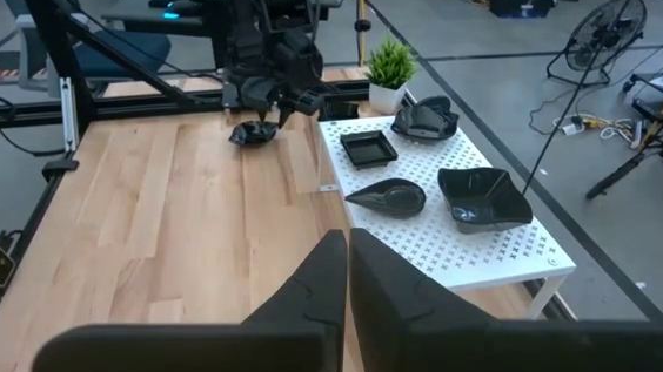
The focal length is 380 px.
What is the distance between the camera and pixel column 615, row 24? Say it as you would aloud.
two hundred seventy-three centimetres
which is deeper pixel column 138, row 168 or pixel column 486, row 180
pixel column 138, row 168
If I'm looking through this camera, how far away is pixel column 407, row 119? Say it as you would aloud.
fifty-seven centimetres
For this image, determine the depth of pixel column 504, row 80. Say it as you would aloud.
three hundred centimetres
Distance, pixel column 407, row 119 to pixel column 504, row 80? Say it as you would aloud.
two hundred eighty-two centimetres
